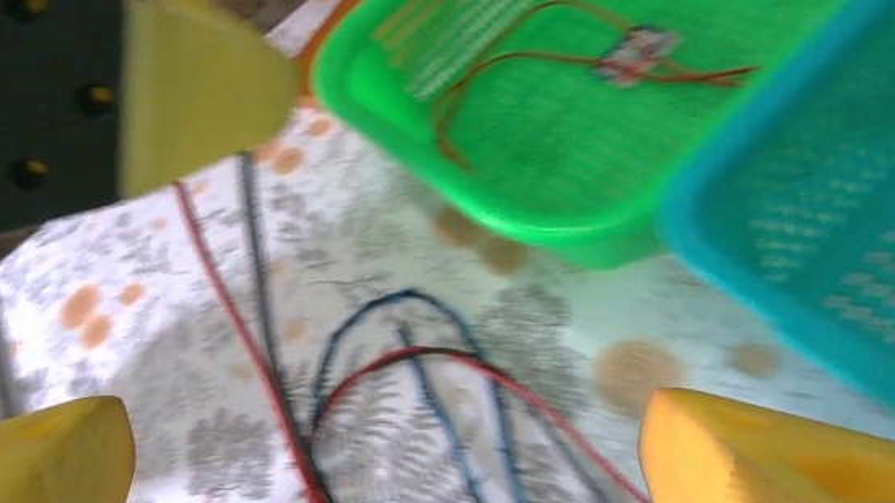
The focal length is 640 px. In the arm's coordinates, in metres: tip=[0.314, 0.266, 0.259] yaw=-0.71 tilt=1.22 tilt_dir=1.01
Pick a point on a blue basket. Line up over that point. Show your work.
Blue basket: at (781, 207)
Going straight down, the gripper lands: below the image
Gap right in the image ≈ 0.119 m
Gap up in the image ≈ 0.143 m
Image right, in the arm's axes = (cos(yaw), sin(yaw)) = (cos(-0.71), sin(-0.71)) = (0.758, -0.652)
Image up, in the arm's axes = (-sin(yaw), cos(yaw)) = (0.652, 0.758)
Move = gap right × image right + gap up × image up = 0.119 × (0.758, -0.652) + 0.143 × (0.652, 0.758) = (0.183, 0.031) m
Target = tip + move = (0.314, 0.266) + (0.183, 0.031) = (0.497, 0.297) m
Length of the move = √(0.183² + 0.031²) = 0.186 m
Lined up before moving (within 0.02 m)? 0.186 ≥ 0.02, so no
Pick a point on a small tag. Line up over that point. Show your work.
Small tag: at (643, 44)
Going straight down, the gripper lands: below the image
Gap right in the image ≈ 0.109 m
Gap up in the image ≈ 0.329 m
Image right, in the arm's axes = (cos(yaw), sin(yaw)) = (cos(-0.71), sin(-0.71)) = (0.758, -0.652)
Image up, in the arm's axes = (-sin(yaw), cos(yaw)) = (0.652, 0.758)
Move = gap right × image right + gap up × image up = 0.109 × (0.758, -0.652) + 0.329 × (0.652, 0.758) = (0.297, 0.178) m
Target = tip + move = (0.314, 0.266) + (0.297, 0.178) = (0.611, 0.444) m
Length of the move = √(0.297² + 0.178²) = 0.346 m
Lined up before moving (within 0.02 m)? 0.346 ≥ 0.02, so no
